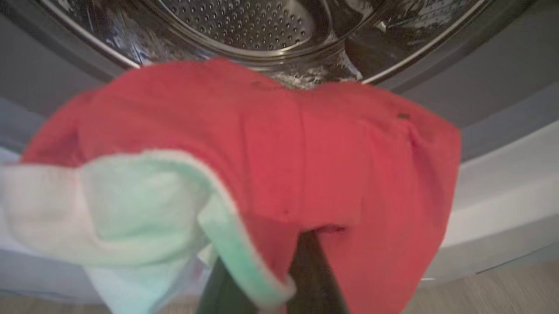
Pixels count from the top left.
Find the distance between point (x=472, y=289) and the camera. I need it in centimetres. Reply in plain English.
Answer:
The distance between the lens and point (x=472, y=289) is 41 centimetres.
